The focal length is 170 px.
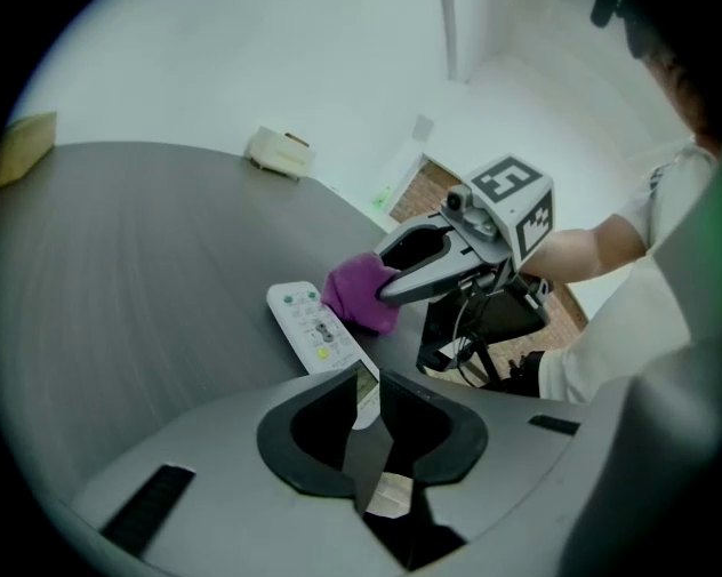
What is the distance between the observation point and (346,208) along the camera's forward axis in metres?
0.674

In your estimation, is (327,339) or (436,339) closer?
(327,339)

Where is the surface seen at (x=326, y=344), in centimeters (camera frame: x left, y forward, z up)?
(2.7, 12.6, -4.3)

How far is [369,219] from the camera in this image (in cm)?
76.0

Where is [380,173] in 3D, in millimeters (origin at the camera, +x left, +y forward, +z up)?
(-162, 1255, 953)

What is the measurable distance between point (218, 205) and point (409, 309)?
0.357m

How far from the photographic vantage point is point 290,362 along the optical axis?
0.119m

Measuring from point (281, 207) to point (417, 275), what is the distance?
0.321m

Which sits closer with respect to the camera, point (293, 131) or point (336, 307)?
point (336, 307)

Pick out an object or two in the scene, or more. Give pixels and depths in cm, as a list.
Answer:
- purple cloth (362, 293): 15.9 cm

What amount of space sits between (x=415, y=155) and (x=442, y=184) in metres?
0.390

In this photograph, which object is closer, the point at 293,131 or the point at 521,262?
the point at 521,262

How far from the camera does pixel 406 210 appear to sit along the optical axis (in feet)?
5.345

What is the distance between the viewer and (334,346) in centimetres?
12.9

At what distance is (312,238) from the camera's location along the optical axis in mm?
296

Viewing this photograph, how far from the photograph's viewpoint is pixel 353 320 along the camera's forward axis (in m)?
0.174

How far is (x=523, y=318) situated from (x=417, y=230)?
0.869 meters

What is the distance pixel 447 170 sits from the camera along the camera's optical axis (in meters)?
1.322
